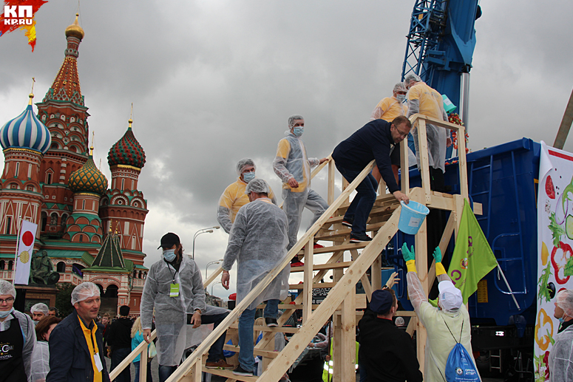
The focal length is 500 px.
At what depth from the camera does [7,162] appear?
5062cm

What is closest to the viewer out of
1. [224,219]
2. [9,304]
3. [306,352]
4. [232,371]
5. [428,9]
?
[9,304]

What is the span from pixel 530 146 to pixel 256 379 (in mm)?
4339

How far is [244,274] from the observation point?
16.8 ft

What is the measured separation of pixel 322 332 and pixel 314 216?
6999mm

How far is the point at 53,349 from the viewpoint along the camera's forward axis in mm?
3666

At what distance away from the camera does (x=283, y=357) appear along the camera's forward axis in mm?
4721

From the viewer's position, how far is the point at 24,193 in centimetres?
4914

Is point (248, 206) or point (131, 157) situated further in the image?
point (131, 157)

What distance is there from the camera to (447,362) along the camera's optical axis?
13.4ft

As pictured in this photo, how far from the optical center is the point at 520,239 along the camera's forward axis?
6.12 metres

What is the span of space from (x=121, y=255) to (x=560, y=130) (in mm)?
47692

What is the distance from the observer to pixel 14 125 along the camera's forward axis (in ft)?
167

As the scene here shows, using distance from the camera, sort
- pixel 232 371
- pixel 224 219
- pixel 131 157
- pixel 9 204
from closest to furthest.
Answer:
pixel 232 371 < pixel 224 219 < pixel 9 204 < pixel 131 157

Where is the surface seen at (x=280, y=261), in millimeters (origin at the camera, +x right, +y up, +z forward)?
(-59, -721, 5129)

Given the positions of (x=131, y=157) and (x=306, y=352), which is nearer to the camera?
(x=306, y=352)

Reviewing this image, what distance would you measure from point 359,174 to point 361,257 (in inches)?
39.1

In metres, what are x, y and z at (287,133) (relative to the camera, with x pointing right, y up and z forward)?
(0.02, 0.75, 6.47)

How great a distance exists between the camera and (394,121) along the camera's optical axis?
5.83m

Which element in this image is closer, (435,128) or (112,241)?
(435,128)

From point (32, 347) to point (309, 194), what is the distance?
3543 mm

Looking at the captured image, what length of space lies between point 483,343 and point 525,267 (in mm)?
1073

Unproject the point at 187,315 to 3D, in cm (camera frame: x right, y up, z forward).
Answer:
(-104, -130, 525)
